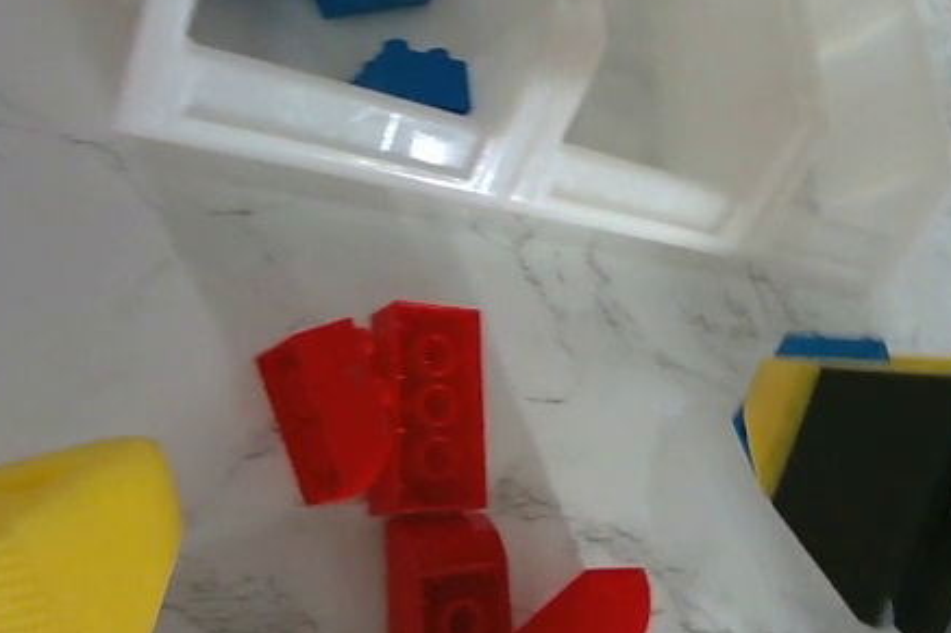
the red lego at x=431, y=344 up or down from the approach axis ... down
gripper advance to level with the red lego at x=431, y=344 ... 0.150 meters
